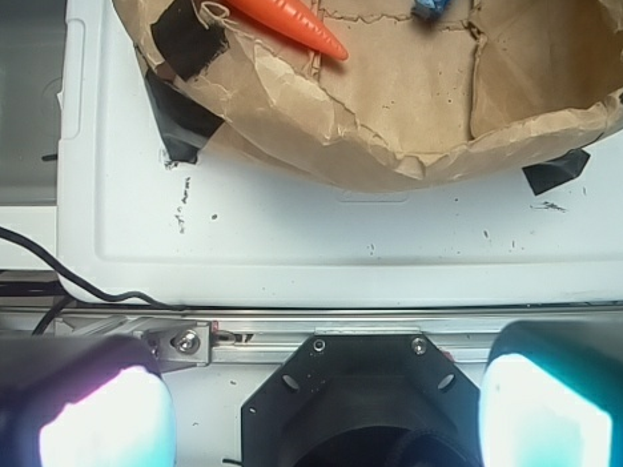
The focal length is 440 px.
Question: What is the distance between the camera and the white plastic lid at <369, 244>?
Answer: 278 millimeters

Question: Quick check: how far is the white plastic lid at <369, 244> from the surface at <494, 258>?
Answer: 80 millimeters

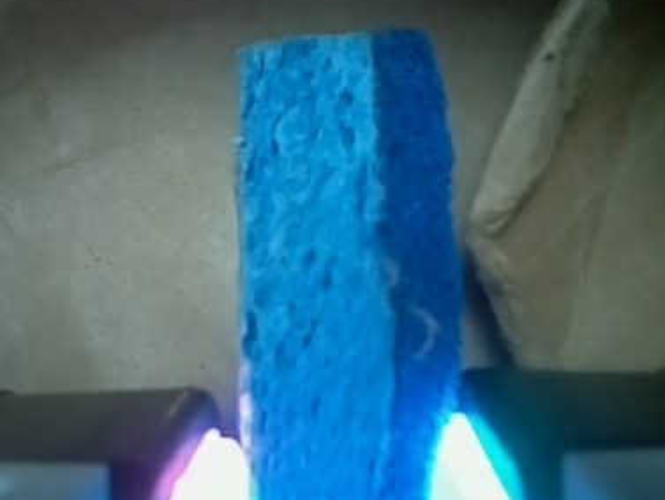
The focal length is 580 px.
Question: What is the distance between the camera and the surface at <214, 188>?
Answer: 76 millimeters

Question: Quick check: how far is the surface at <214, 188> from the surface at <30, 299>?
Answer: 27 millimeters

